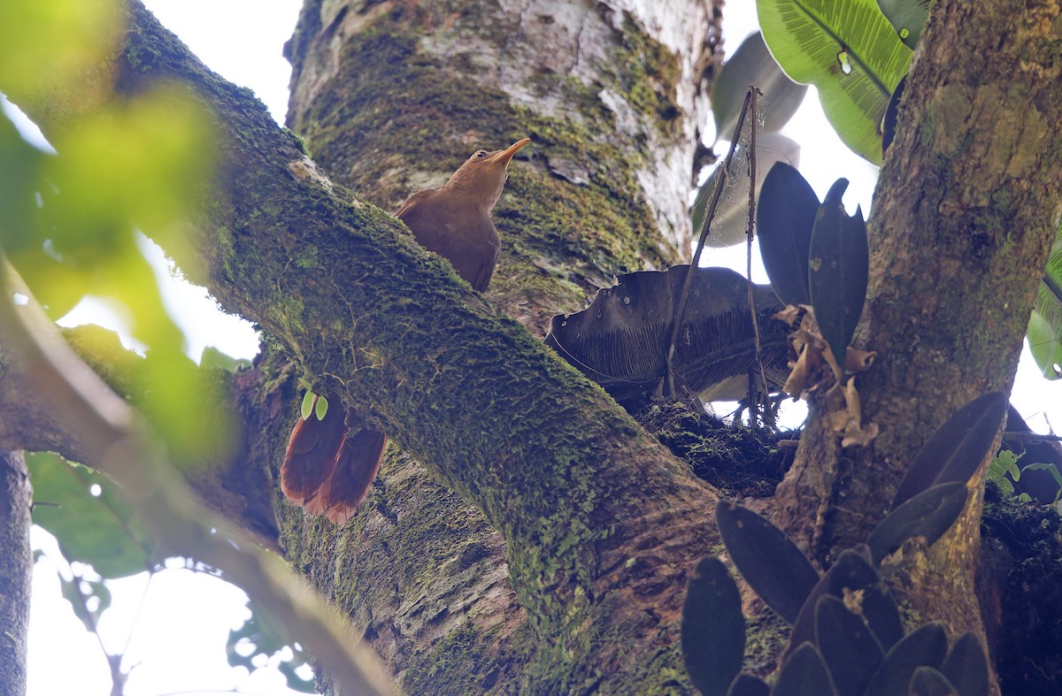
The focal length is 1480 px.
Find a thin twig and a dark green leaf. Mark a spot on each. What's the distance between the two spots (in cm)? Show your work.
Thin twig: pixel (748, 272), depth ≈ 123.2 cm
Dark green leaf: pixel (647, 329), depth ≈ 128.0 cm
Gap across the image ≈ 9.2 cm
Depth gap = 128.0 - 123.2 = 4.8 cm
Straight-line distance = √(gap across the image² + depth gap²) = √(9.2² + 4.8²) = 10.4 cm
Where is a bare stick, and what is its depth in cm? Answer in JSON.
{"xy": [700, 246], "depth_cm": 120.4}
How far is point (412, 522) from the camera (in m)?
1.29
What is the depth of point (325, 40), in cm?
187.4
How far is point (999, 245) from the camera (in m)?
1.00
